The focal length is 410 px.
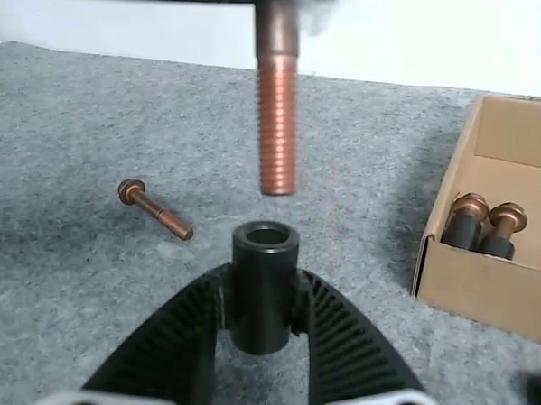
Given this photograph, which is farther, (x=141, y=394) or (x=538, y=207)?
(x=538, y=207)

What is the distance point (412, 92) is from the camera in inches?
15.60

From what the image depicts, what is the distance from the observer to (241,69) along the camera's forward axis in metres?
0.49

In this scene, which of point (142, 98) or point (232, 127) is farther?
point (142, 98)

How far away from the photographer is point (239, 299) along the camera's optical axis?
11.6 centimetres

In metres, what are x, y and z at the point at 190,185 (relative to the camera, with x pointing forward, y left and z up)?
(0.313, 0.061, 0.013)

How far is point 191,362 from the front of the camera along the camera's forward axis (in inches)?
3.46

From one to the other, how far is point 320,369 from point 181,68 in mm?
480

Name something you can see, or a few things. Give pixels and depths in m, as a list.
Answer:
- loose copper bolt (154, 209): 0.283 m
- black sleeve (264, 294): 0.113 m
- box (455, 275): 0.190 m

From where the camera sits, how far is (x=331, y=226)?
26.5cm

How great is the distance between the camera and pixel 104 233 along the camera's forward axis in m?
0.28

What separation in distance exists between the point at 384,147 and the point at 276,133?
0.855 ft

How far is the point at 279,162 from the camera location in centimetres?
9.0

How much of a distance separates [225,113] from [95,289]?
0.720ft

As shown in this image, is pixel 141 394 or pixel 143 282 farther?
pixel 143 282

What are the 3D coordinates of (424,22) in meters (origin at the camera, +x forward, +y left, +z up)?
(0.381, -0.147, 0.172)

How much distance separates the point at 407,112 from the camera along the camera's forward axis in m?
0.37

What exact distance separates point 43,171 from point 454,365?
0.33m
